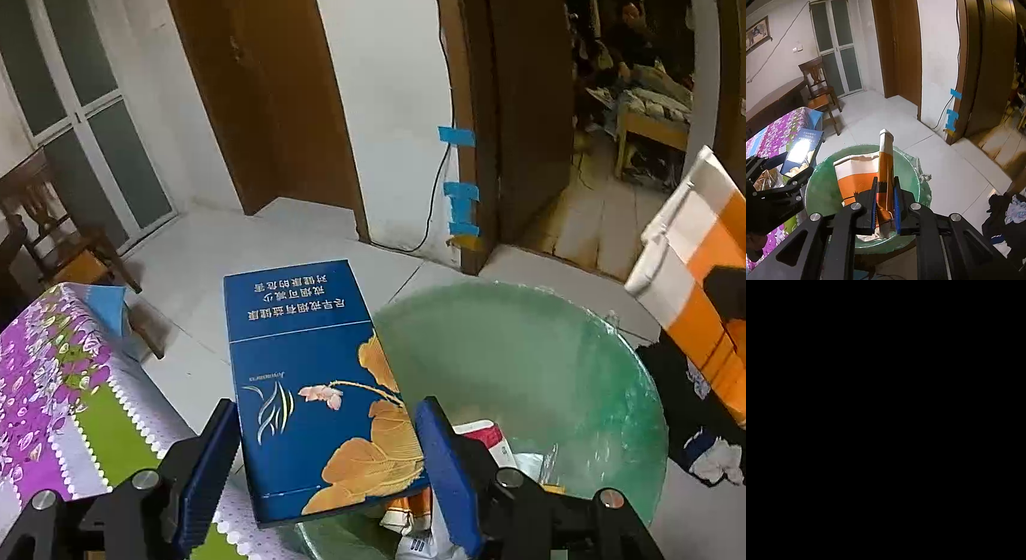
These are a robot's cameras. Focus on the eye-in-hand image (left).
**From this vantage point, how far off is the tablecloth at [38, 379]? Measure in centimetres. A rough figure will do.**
29 centimetres

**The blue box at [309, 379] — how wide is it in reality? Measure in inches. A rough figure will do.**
2 inches

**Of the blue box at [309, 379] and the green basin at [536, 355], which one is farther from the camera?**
The green basin

